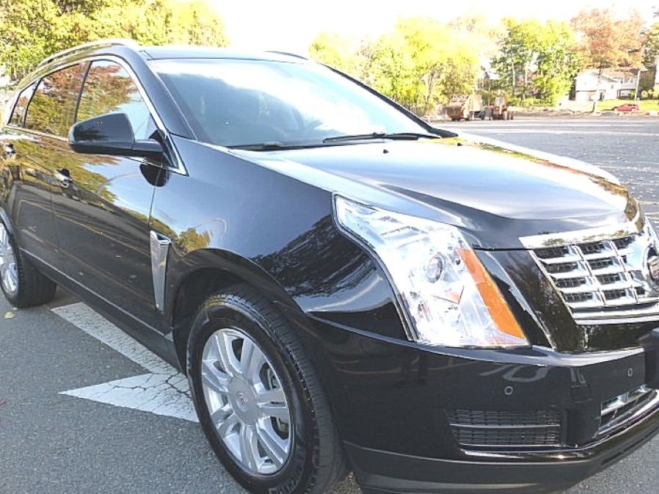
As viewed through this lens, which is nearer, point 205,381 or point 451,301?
point 451,301

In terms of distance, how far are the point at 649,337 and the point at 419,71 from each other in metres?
60.9

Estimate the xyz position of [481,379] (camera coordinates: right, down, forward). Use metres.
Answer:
(0.42, 0.37, 1.63)

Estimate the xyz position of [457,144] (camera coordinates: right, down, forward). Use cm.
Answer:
(64, -51, 296)

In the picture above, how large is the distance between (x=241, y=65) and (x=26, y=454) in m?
2.19

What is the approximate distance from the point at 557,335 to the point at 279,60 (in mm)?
2511

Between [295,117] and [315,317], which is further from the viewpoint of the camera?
[295,117]

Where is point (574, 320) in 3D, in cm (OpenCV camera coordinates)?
(71, 21, 172)

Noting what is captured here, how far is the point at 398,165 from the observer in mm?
2337

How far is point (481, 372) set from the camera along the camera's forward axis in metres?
1.63

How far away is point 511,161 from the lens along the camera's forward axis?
2559mm

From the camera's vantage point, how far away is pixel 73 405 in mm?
2926

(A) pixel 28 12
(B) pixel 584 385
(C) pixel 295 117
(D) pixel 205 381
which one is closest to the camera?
(B) pixel 584 385

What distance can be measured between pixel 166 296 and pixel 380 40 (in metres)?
58.8

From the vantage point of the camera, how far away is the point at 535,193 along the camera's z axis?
2.06m

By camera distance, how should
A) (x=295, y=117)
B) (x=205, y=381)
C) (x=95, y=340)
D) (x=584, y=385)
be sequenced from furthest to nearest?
(x=95, y=340)
(x=295, y=117)
(x=205, y=381)
(x=584, y=385)

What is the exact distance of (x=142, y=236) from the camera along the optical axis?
2516mm

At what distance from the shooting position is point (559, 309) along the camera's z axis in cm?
172

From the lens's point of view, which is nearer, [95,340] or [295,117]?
[295,117]

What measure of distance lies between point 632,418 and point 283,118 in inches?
77.7

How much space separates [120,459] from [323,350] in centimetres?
124

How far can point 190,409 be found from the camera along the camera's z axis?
2878 mm

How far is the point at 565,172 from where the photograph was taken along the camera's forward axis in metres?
2.42
